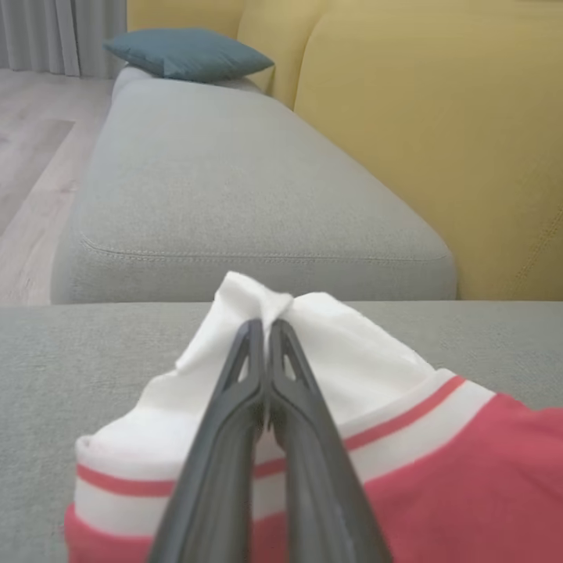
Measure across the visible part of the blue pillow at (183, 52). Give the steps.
Real span ≈ 65.1 cm
Endpoints: (104, 44), (272, 63)
Span in the image = √((272 − 104)² + (63 − 44)²) = 169 px
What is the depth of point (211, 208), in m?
0.49
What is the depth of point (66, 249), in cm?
45.5
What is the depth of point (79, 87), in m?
2.60
